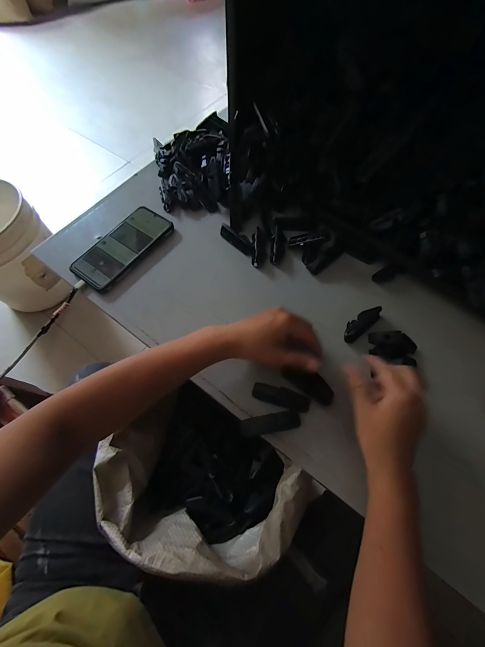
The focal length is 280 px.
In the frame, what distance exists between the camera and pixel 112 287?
44.0 cm

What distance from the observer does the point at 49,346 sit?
996mm

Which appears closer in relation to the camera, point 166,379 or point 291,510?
point 166,379

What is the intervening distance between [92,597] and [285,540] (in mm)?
248

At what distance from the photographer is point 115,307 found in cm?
43.5

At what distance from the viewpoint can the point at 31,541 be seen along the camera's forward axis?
41.7 cm

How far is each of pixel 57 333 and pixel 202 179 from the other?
0.817 meters

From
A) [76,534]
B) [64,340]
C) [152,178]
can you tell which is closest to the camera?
[76,534]

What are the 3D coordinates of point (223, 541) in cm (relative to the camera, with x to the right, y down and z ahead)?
(-3.1, 34.5, 44.1)

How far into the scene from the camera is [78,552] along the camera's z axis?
1.341 ft

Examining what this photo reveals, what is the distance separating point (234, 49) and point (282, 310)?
0.363 m

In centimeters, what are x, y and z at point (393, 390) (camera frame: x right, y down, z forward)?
(16.1, 7.1, 29.6)

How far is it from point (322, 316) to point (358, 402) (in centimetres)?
15.4

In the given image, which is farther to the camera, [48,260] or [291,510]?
[48,260]

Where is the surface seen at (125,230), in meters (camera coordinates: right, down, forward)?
(-0.202, -0.161, 0.480)

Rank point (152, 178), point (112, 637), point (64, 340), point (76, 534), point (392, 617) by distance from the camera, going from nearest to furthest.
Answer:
point (392, 617)
point (112, 637)
point (76, 534)
point (152, 178)
point (64, 340)

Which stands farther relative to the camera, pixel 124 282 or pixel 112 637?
pixel 124 282

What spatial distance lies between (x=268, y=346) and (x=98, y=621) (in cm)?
36.6

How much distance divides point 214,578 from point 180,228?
502mm

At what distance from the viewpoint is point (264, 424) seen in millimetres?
346

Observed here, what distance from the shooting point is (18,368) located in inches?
37.42

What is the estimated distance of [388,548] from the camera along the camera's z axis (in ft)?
0.832

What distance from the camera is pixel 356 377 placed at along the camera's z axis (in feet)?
1.044
